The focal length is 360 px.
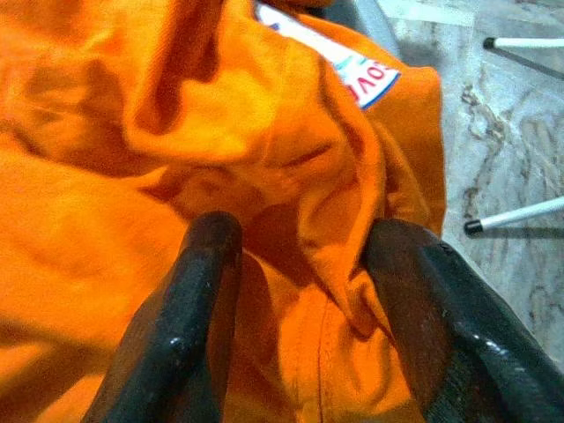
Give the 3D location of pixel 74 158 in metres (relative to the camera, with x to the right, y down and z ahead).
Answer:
(-0.061, -0.016, 0.102)

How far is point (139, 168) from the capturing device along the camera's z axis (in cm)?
10.4

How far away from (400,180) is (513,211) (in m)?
0.769

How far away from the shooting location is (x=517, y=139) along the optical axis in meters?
0.871

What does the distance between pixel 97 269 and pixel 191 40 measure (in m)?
0.066

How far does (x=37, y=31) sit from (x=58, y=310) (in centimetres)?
7.6

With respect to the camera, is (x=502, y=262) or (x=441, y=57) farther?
(x=441, y=57)

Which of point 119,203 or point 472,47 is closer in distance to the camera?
point 119,203

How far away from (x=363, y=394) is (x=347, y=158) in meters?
0.058

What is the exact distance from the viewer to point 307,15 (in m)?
0.142

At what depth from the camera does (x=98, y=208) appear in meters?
0.096

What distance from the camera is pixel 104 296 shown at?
0.089 meters

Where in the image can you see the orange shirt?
(132,132)

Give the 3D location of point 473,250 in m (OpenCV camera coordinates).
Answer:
(0.402, 0.079, 0.771)

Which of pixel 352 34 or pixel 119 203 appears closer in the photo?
pixel 119 203

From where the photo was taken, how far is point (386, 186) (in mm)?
108

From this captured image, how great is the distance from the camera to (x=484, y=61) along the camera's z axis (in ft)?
3.165

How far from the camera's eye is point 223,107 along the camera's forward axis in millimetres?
92
